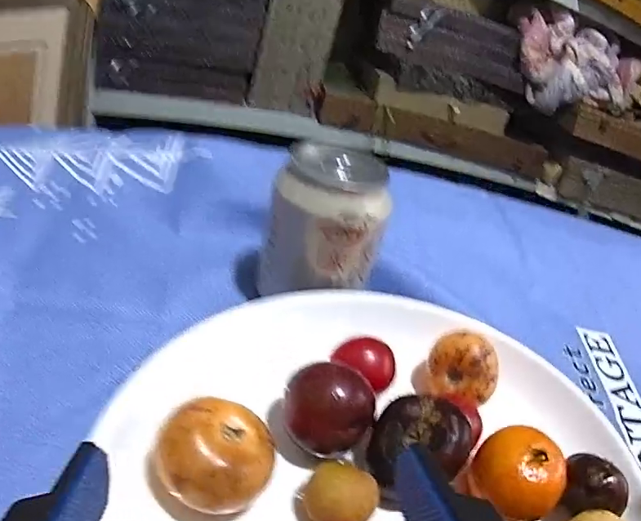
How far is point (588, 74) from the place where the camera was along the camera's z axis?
1.056m

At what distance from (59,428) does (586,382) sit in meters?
0.318

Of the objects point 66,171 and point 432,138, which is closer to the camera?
point 66,171

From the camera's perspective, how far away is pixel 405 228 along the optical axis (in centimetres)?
39.3

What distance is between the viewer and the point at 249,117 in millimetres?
1190

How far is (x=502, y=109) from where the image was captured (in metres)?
1.193

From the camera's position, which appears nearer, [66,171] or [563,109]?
[66,171]

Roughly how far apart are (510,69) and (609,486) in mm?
1168

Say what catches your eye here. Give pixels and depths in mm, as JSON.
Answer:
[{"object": "can", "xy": [329, 229], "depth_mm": 248}]

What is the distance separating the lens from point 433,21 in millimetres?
1084

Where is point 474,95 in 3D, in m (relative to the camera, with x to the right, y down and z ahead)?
(0.389, -0.416, 1.170)

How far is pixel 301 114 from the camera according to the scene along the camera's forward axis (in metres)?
1.209

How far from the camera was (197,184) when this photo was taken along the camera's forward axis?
0.366 metres

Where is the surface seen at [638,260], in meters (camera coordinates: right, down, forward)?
(0.361, -0.012, 0.487)

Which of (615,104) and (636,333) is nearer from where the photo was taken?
(636,333)

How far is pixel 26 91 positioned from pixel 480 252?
1026mm

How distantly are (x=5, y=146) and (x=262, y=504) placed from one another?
37.8cm

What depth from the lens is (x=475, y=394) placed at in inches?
8.94
